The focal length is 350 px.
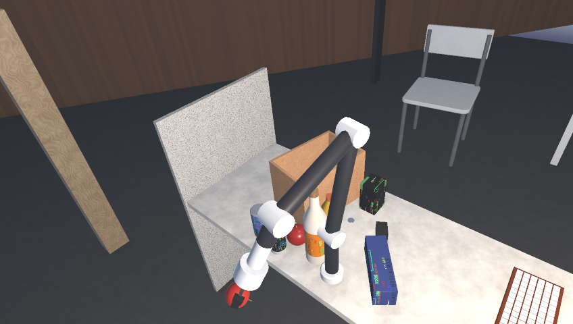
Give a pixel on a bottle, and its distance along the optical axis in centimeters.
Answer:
(311, 229), 107.7 centimeters

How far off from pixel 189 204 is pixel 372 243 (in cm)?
77.2

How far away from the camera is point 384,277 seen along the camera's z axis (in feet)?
3.396

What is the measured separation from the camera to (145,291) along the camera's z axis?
1.915 m

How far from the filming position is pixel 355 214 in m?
1.344

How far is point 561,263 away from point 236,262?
171.8 cm

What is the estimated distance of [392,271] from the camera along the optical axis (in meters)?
1.049

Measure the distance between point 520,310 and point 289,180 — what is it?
0.774m

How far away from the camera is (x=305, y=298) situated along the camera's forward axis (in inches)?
70.87

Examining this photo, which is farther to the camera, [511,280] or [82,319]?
[82,319]

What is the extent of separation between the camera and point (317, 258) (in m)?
1.156

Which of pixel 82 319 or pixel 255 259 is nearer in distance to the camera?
pixel 255 259

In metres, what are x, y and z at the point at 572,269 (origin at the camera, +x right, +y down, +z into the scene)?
(1.470, 0.554, 1.797)

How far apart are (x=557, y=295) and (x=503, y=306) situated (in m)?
0.161

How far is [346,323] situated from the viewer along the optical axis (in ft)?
5.495

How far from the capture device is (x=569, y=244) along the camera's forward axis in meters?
1.921

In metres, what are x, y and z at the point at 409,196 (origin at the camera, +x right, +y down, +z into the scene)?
(0.819, 0.227, 2.323)

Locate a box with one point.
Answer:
(380, 271)

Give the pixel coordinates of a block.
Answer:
(382, 229)

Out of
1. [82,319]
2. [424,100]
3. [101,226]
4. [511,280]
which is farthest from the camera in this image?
[424,100]
